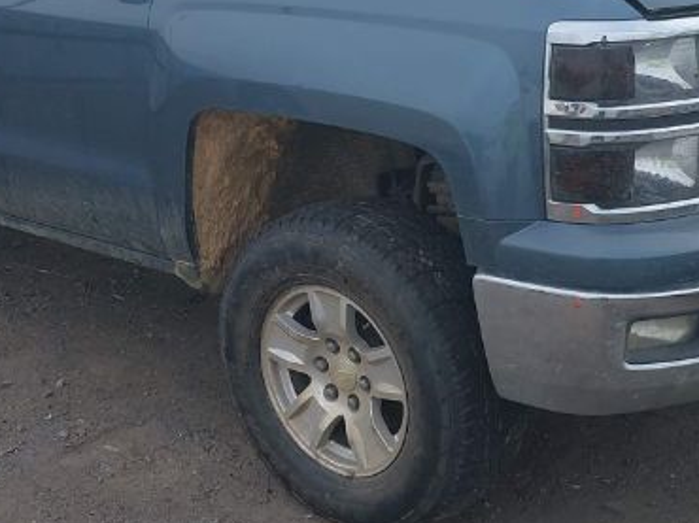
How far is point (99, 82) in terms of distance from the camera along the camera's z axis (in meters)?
3.87

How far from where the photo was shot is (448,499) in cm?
335

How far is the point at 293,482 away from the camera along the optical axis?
3.68 m

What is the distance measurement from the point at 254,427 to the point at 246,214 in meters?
0.59

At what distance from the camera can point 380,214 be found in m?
3.39

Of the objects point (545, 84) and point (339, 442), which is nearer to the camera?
point (545, 84)

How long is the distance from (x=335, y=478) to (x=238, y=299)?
0.52 meters

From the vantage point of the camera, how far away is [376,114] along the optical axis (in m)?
3.15

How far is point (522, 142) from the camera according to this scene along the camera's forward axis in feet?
9.63

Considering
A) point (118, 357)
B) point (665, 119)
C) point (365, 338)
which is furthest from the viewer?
point (118, 357)

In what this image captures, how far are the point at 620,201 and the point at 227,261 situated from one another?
1.37 m

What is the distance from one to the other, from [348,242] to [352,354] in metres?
0.30

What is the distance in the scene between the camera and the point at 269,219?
13.0 feet

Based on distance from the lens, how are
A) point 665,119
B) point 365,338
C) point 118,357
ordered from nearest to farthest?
point 665,119 → point 365,338 → point 118,357

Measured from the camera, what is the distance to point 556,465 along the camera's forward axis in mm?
3936

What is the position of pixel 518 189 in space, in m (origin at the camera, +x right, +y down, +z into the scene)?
(0.36, -0.15, 2.97)

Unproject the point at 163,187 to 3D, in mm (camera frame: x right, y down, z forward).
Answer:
(-512, -202, 3798)

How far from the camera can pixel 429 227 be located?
11.1 feet

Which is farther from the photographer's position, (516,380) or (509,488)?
(509,488)

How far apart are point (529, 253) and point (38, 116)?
1804 millimetres

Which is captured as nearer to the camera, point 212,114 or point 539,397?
point 539,397

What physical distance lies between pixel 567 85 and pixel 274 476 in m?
1.48

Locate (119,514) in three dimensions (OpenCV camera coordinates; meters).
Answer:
(-0.62, 0.68, 3.79)
